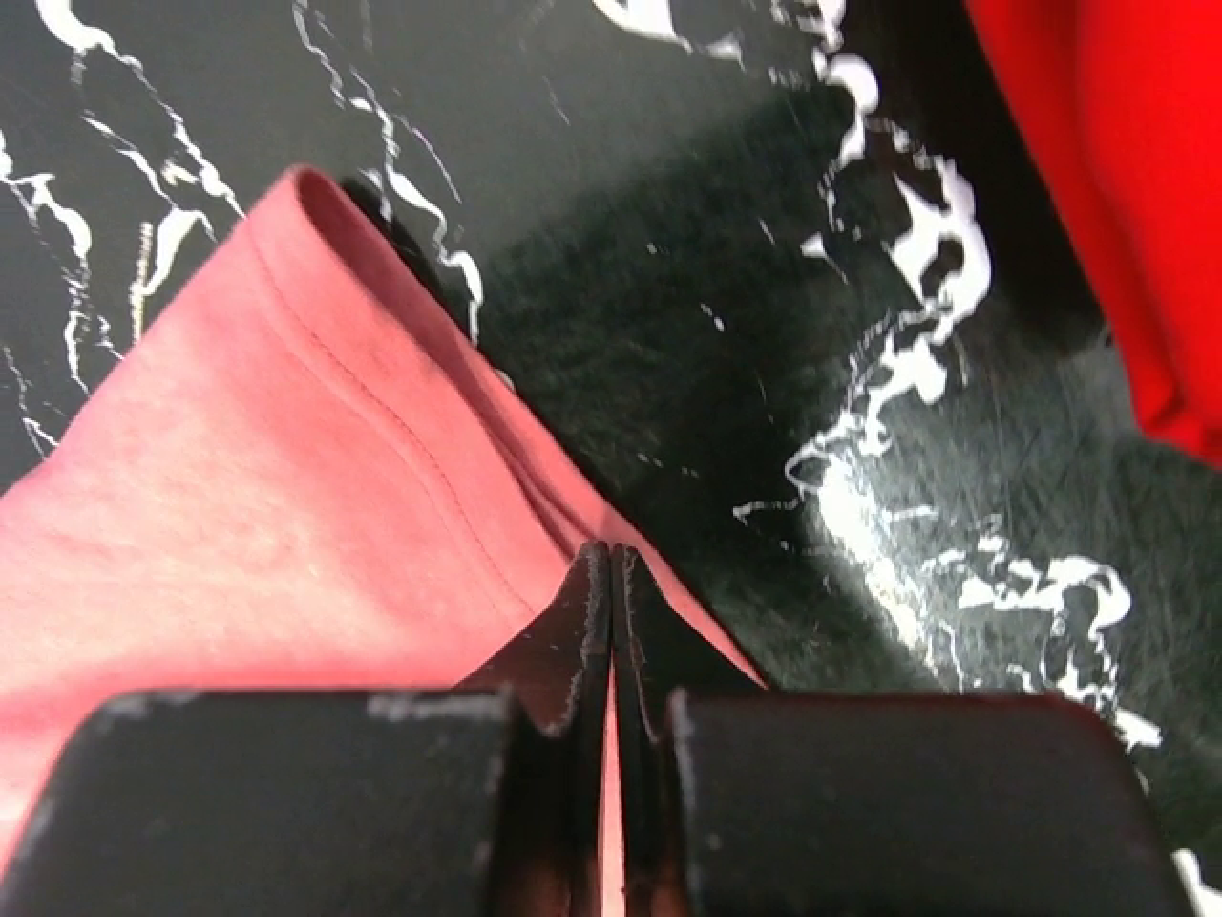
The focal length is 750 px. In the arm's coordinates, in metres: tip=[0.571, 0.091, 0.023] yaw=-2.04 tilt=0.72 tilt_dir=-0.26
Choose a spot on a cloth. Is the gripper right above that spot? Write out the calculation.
Cloth: pixel (1110, 85)
Going straight down, the gripper lands at: (617, 552)
Error right in the picture: about 0.062 m
Error up in the picture: about 0.068 m
Picture right, in the arm's axes = (cos(yaw), sin(yaw)) = (cos(-2.04), sin(-2.04)) = (-0.452, -0.892)
Picture up, in the arm's axes = (-sin(yaw), cos(yaw)) = (0.892, -0.452)
Move = error right * picture right + error up * picture up = 0.062 * (-0.452, -0.892) + 0.068 * (0.892, -0.452) = (0.033, -0.086) m
Goal = tip + move = (0.571, 0.091) + (0.033, -0.086) = (0.604, 0.005) m
Length of the move = sqrt(0.033^2 + (-0.086)^2) = 0.092 m
Lined up (within 0.02 m)? 0.092 >= 0.02, so no
